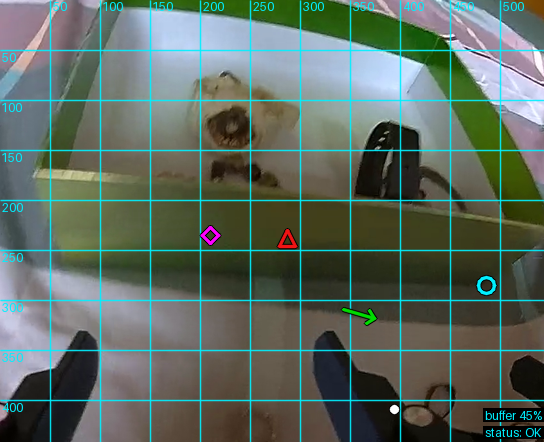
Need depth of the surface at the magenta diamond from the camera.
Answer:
Approximately 16.5 cm.
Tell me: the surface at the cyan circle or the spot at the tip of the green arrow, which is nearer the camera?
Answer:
The spot at the tip of the green arrow.
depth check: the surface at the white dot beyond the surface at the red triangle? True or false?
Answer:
False.
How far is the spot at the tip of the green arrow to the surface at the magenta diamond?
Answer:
Approximately 10.7 cm.
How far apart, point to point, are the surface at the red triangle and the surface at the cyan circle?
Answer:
Approximately 17.3 cm.
